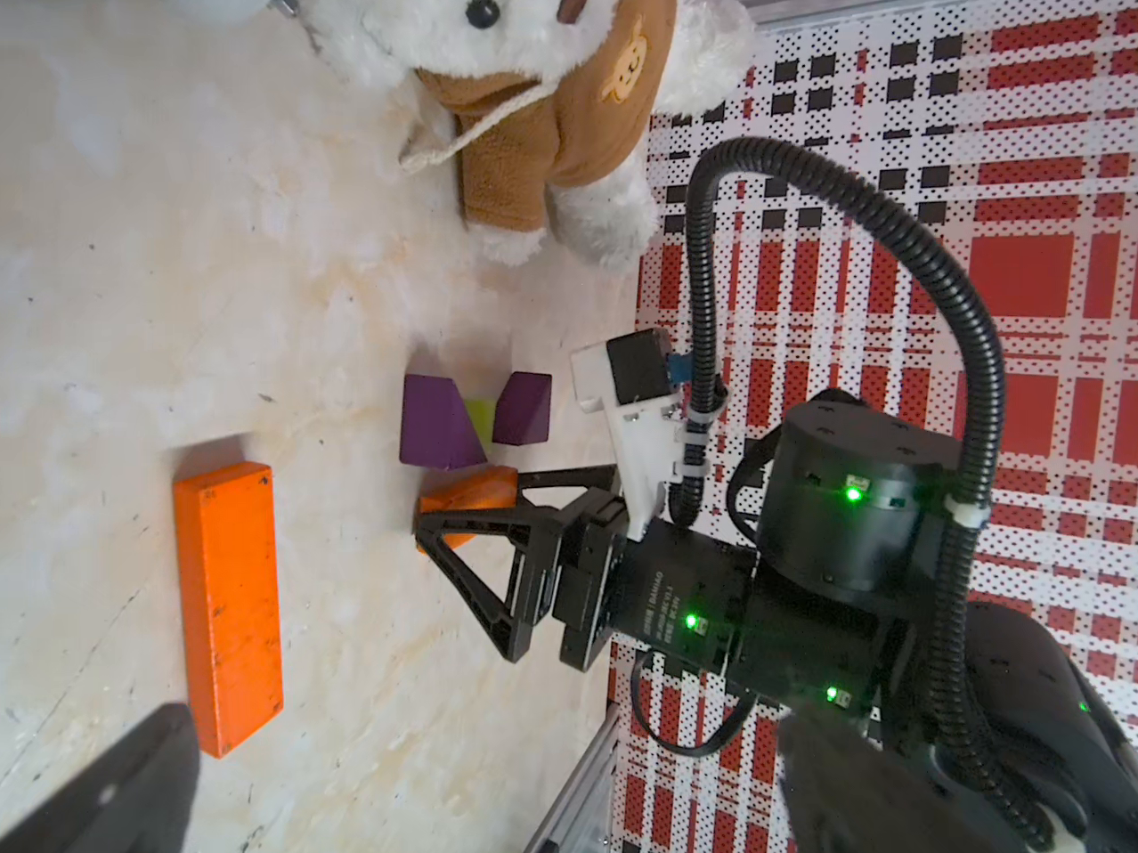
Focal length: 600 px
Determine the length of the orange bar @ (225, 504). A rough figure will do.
0.09 m.

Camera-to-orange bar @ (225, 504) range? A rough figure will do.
0.20 m.

